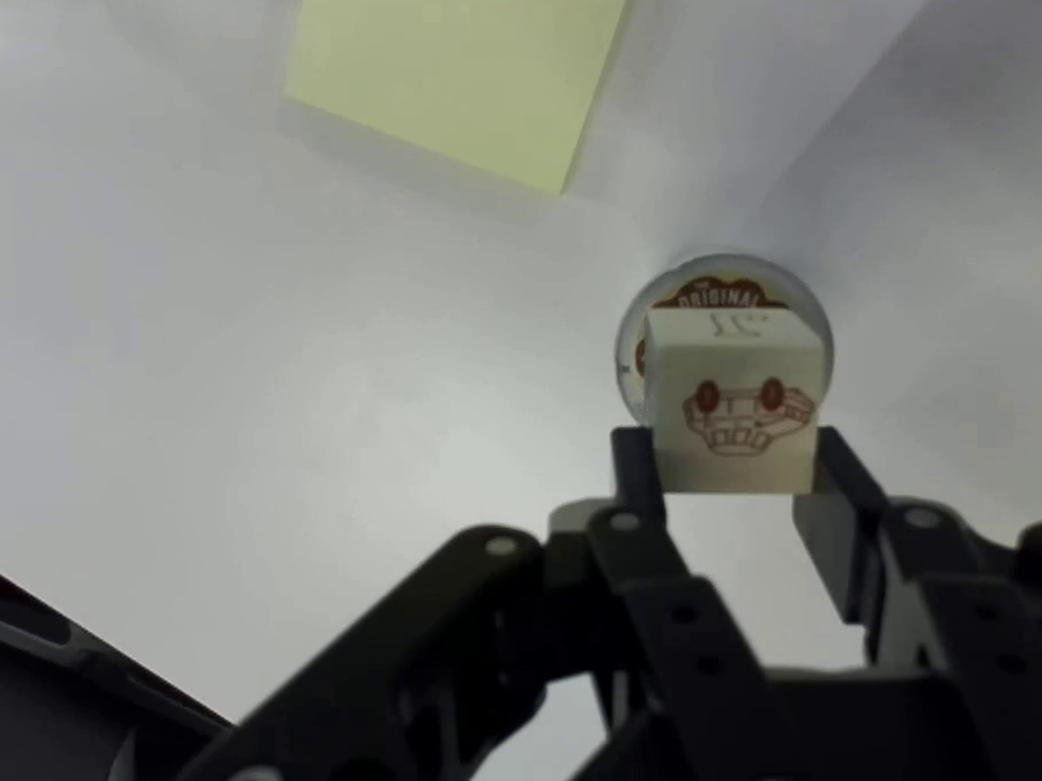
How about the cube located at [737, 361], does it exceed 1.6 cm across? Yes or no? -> yes
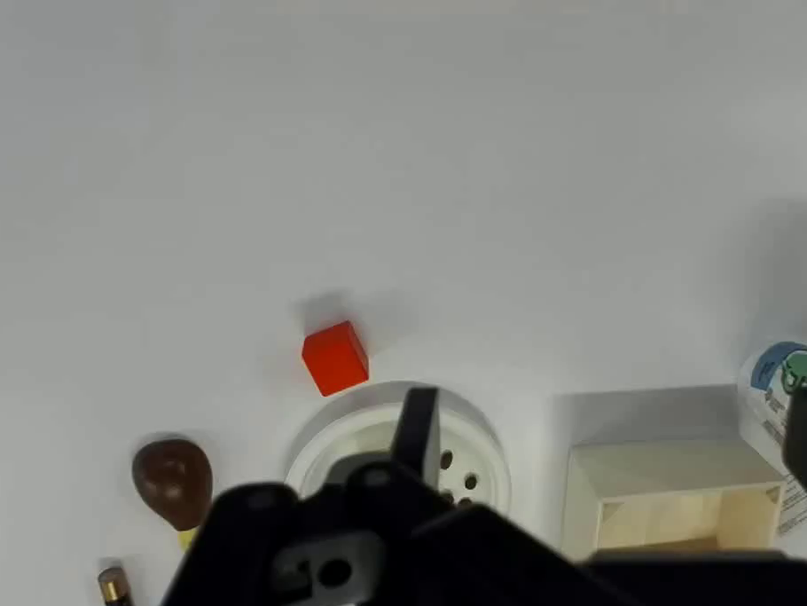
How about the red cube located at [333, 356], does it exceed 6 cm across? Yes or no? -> no
